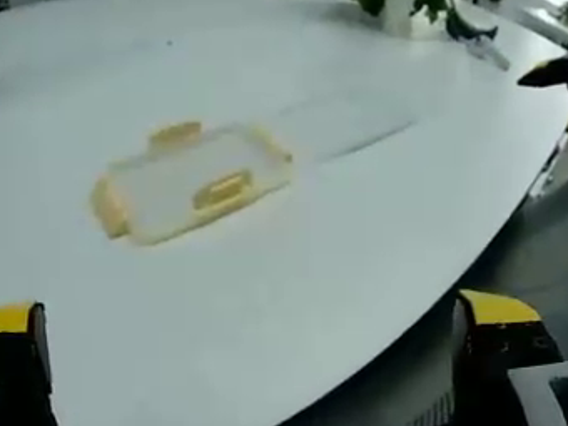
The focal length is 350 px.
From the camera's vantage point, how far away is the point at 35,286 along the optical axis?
0.233 m

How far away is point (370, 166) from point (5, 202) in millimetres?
401

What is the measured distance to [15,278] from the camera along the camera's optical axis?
0.759 feet

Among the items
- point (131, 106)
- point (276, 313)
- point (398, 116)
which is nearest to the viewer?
point (276, 313)

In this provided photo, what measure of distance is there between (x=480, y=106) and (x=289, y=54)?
0.374 metres

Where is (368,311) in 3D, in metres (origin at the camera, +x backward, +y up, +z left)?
(-0.272, -0.080, -0.067)

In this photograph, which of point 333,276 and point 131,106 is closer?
point 333,276

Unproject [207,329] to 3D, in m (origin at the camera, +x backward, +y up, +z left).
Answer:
(-0.244, -0.086, 0.052)

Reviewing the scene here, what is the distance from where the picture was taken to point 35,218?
0.276 metres

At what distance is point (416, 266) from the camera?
30.8 cm

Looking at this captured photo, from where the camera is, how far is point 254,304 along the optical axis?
0.869 ft

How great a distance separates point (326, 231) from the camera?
0.325 meters

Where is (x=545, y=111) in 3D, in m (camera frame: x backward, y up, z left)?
(-0.620, 0.189, -0.601)

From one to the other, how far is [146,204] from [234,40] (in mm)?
449

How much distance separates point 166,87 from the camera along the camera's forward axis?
465mm

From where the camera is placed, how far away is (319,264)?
0.298 meters

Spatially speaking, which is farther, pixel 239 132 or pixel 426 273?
pixel 239 132

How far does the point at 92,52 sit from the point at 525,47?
1463mm

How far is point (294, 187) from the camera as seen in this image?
0.360 metres

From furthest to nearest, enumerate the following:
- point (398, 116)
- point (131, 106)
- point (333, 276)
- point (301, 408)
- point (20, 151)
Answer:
point (398, 116)
point (131, 106)
point (20, 151)
point (333, 276)
point (301, 408)

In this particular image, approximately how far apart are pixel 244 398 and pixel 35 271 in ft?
0.633

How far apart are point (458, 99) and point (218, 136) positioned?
45.0 cm

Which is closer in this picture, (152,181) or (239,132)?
(152,181)
